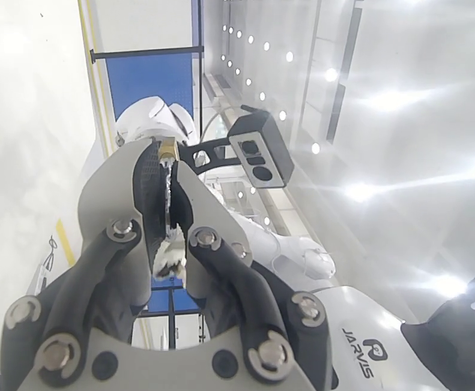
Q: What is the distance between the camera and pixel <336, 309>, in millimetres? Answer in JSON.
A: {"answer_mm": 540}
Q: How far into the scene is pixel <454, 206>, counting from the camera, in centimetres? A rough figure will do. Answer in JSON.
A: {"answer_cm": 392}
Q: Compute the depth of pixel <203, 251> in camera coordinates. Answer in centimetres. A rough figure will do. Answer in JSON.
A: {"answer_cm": 9}
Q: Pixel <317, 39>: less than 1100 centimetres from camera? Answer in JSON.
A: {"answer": true}
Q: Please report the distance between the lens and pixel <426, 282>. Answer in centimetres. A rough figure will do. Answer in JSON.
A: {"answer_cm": 424}
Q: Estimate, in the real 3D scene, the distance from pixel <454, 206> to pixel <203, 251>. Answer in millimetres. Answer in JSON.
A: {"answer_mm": 4622}
